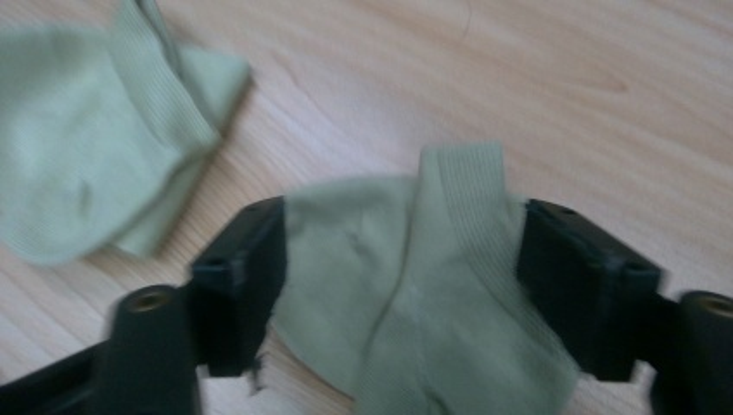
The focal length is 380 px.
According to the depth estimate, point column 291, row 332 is 10 centimetres from the camera.
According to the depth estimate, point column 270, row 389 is 11 centimetres from the camera.
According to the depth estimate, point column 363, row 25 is 15 centimetres from the camera.
